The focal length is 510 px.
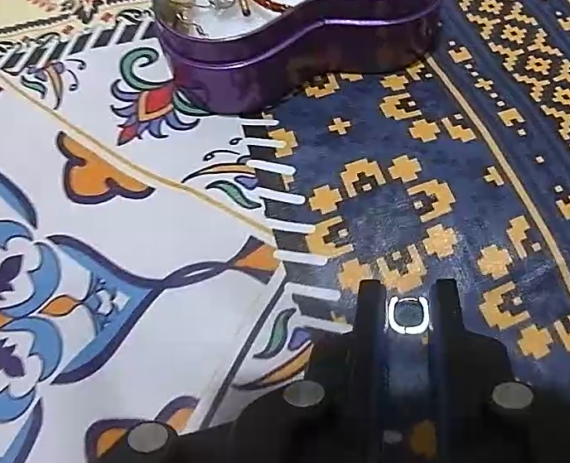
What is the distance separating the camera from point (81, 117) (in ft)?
0.549

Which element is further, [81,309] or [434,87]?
[434,87]

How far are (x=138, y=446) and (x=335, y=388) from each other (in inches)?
1.41

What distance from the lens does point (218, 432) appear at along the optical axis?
0.081 metres

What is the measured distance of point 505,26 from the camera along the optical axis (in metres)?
0.170

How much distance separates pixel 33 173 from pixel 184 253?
0.062 metres

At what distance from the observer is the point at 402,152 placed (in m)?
0.148

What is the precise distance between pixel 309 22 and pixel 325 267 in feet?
0.240

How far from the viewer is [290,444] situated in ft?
0.248

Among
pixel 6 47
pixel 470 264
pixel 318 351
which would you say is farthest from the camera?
pixel 6 47

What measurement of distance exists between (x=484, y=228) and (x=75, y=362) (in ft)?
0.380

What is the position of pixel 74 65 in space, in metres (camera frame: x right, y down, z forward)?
(-0.084, -0.059, 0.177)

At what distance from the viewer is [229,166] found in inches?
6.11

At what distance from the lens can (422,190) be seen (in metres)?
0.141

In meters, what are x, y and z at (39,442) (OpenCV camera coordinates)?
(-0.061, 0.051, 0.105)

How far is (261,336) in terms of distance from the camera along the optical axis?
0.422 ft

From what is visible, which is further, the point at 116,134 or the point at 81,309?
the point at 116,134
